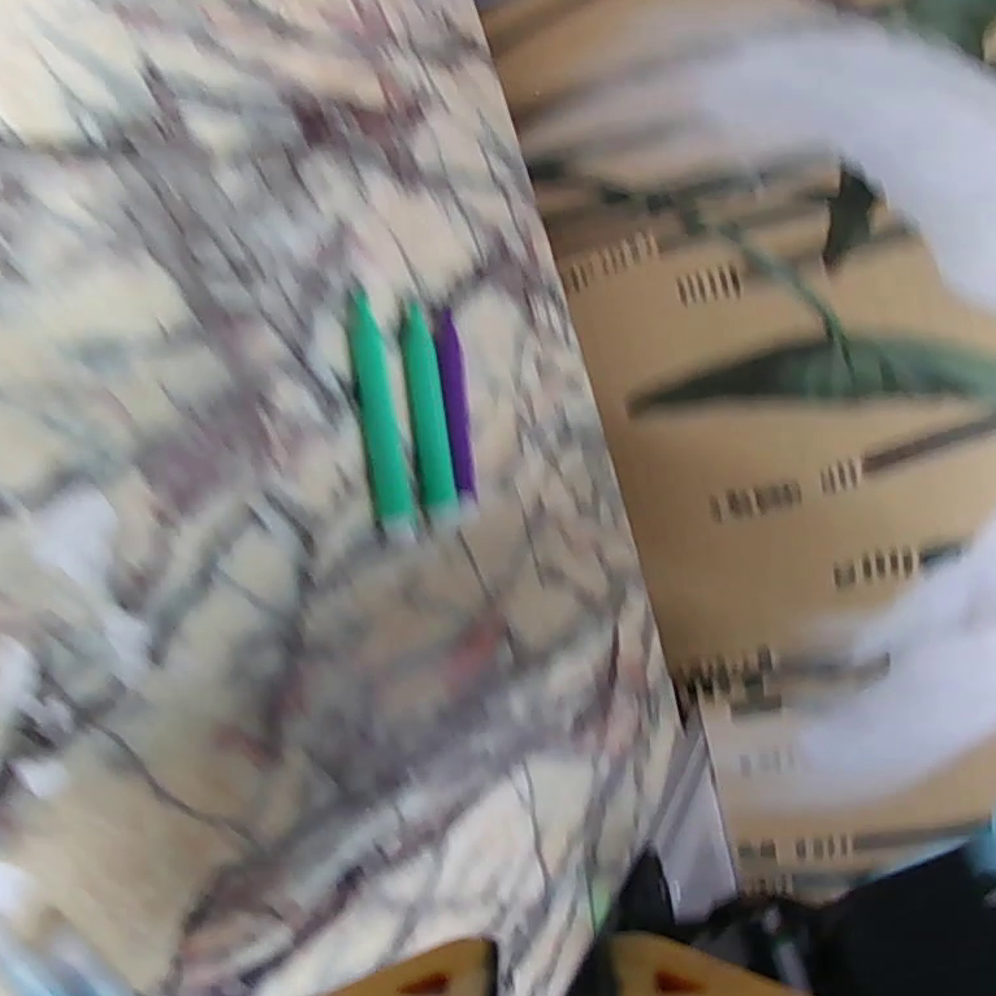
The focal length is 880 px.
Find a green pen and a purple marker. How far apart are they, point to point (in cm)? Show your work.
Green pen: at (380, 425), depth ~ 39.1 cm
Purple marker: at (449, 351), depth ~ 46.5 cm
Gap across the image ~ 5.5 cm
Depth gap = 46.5 - 39.1 = 7.4 cm
Total distance = sqrt(gap across the image**2 + depth gap**2) = sqrt(5.5**2 + 7.4**2) = 9.2 cm
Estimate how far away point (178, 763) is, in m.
0.257
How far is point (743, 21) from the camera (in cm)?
63.0
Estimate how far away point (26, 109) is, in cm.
22.7
